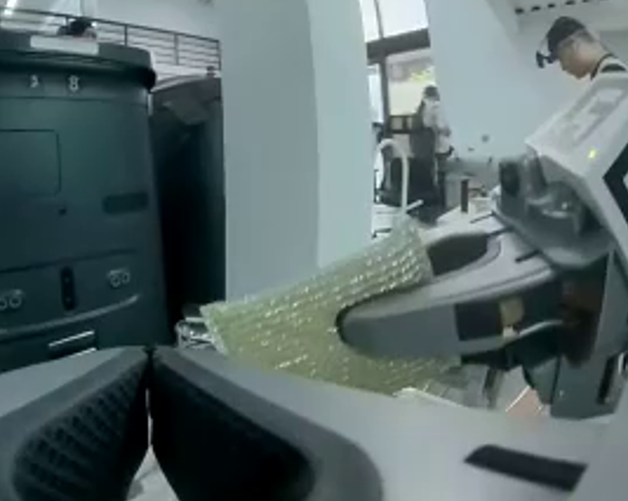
So how far away from us is the spot at (393, 370) in this picture? Tell me briefly.

Somewhere near 8.7 inches.

quick check: the spot at (170, 50) or the spot at (281, 346) closer to cam? Tell me briefly.

The spot at (281, 346), I think.

Give me the direct distance from the spot at (170, 50) to the spot at (393, 370). Tell me briefly.

Best guess: 208.6 inches.

Am I right that the spot at (52, 201) is closer to the camera than the spot at (422, 375), or not?

no

